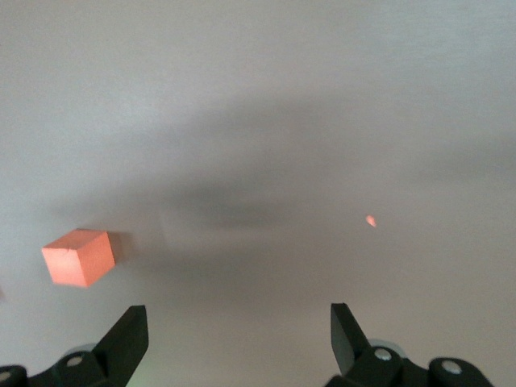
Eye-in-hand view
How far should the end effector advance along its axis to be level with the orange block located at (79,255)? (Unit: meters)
Roughly 0.257 m.
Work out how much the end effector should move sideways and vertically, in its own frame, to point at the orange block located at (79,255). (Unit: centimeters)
Move 23.3 cm left and 5.4 cm down.
